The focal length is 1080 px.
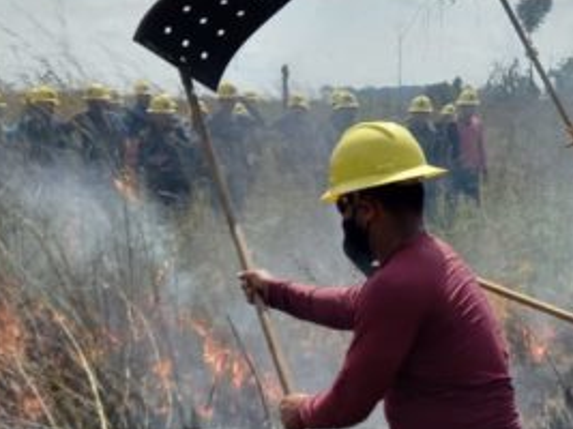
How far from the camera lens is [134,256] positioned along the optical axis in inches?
219

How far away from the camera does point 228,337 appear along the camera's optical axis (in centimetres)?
628

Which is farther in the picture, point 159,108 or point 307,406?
point 159,108

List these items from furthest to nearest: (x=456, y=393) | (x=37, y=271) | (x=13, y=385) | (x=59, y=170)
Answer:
(x=59, y=170), (x=37, y=271), (x=13, y=385), (x=456, y=393)

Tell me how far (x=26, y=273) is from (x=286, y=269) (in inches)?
147

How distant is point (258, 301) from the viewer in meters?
3.56

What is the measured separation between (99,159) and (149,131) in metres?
2.22

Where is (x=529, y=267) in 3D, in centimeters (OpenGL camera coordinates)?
(194, -42, -850)

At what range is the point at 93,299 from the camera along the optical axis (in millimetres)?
5044

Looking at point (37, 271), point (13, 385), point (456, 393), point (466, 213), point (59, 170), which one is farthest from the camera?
point (466, 213)

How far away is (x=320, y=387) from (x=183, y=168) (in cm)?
315

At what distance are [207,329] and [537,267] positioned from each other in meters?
3.51

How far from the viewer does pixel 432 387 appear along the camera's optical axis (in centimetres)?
281

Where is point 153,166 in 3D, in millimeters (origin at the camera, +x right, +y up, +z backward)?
(-1060, 389, -9122)

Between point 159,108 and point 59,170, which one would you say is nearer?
point 59,170

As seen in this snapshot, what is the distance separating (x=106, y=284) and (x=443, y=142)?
6.44 meters

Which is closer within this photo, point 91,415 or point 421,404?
point 421,404

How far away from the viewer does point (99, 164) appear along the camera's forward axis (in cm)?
739

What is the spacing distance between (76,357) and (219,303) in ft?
8.08

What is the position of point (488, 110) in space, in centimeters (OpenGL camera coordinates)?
(339, 176, -1804)

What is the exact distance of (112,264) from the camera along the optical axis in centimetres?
563

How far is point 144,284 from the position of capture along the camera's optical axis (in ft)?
18.0

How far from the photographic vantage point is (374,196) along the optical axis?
9.30 feet
